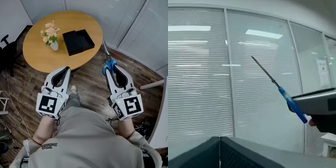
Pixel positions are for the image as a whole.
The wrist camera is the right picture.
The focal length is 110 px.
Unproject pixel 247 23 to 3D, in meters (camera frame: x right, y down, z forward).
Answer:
(-0.026, -0.803, 1.441)

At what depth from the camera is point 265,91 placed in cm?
139.7

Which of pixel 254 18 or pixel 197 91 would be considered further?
pixel 254 18

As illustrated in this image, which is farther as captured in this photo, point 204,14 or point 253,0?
point 253,0

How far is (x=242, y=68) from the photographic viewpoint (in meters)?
1.303

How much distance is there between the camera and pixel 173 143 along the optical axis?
871 mm

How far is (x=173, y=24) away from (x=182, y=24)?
0.100m

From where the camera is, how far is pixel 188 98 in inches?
39.46

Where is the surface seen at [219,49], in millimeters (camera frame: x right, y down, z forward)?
(-357, -392, 1213)

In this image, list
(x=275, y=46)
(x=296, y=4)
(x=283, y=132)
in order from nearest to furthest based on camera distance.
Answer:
(x=283, y=132)
(x=275, y=46)
(x=296, y=4)

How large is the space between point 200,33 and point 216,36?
7.40 inches

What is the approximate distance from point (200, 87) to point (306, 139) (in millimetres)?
1649

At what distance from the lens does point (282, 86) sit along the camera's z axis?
1.532 meters

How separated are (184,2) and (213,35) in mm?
613

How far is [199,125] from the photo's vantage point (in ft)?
3.336

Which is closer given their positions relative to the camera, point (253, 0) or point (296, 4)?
point (253, 0)

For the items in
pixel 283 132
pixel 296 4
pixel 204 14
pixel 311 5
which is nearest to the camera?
pixel 204 14

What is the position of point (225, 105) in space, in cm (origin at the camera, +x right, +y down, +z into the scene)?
(-27.4, 22.9, 116.3)

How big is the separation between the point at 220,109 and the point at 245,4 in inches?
59.03

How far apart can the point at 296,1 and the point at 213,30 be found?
196.7 cm

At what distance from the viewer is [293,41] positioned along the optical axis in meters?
1.772

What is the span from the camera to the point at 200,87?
107.1cm

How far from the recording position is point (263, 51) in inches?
58.17
